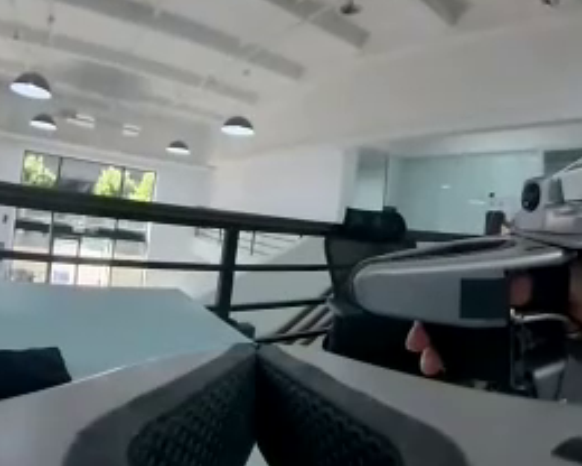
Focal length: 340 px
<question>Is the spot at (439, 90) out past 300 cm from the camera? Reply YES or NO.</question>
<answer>YES</answer>
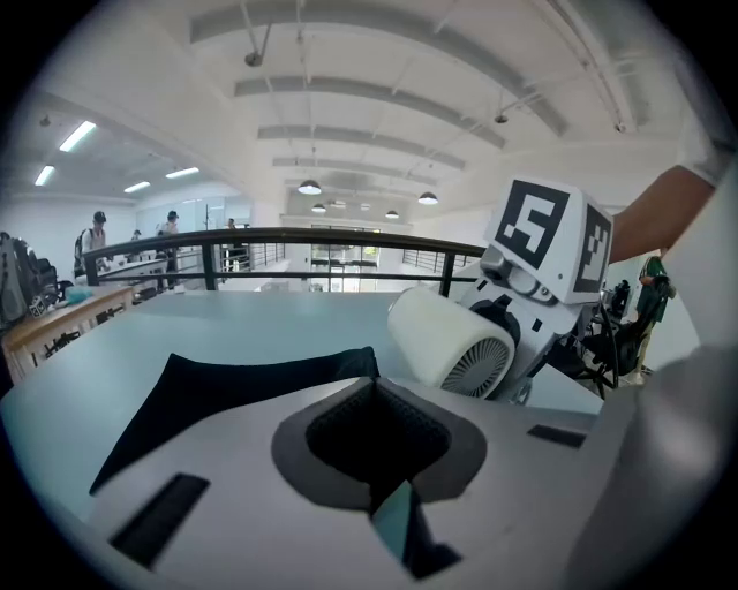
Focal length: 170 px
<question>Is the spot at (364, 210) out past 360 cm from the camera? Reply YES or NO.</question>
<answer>YES</answer>
